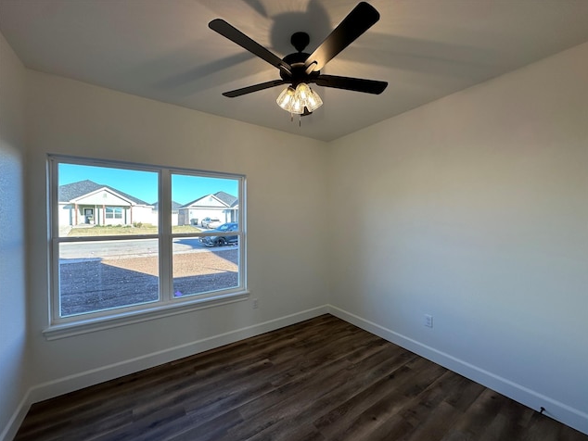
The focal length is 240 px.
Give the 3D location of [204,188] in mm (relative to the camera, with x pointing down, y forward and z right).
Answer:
(-365, 2798, -1022)

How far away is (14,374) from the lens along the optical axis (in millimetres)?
1693

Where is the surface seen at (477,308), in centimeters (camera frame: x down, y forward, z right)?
(78, 218, 164)

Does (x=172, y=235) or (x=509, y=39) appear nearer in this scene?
(x=509, y=39)

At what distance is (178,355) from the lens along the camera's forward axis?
251 centimetres

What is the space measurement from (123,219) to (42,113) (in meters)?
1.00

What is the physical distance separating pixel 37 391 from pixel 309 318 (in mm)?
2736

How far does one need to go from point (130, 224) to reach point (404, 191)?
289cm

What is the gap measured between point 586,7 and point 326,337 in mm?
3296

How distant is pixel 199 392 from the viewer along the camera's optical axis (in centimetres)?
205

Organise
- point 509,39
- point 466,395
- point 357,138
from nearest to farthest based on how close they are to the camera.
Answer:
point 509,39
point 466,395
point 357,138

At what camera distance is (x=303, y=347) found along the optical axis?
2740 millimetres

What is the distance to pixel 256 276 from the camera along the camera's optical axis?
120 inches

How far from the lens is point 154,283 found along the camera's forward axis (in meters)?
2.51

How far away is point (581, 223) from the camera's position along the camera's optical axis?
1684 millimetres

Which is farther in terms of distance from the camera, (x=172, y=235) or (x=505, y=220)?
(x=172, y=235)

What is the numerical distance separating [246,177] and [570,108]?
283 cm

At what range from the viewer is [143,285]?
2.44 m

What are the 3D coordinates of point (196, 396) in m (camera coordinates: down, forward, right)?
(1.45, 2.01, -0.80)

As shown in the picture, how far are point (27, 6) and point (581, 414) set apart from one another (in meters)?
4.26

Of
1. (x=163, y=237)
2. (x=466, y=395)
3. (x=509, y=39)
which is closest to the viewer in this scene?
(x=509, y=39)

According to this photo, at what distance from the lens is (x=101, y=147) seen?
2.17m
